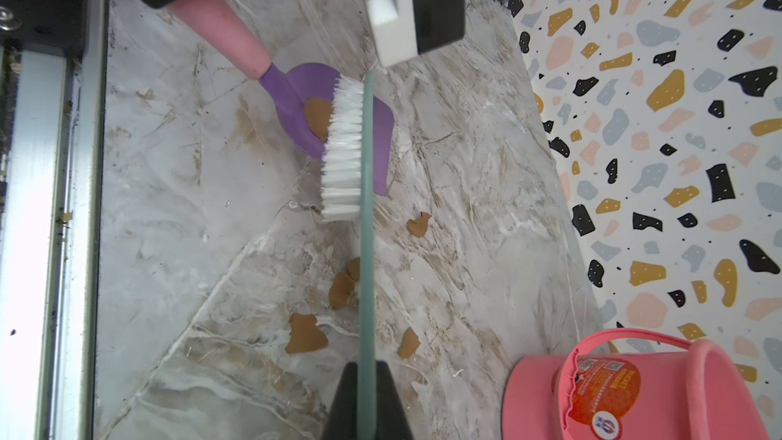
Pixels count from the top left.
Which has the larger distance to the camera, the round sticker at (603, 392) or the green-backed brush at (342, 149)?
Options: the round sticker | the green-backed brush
the round sticker
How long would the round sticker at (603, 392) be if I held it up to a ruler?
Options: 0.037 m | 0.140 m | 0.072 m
0.072 m
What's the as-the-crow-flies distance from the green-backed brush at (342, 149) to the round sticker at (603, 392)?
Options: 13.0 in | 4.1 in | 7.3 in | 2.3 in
13.0 in
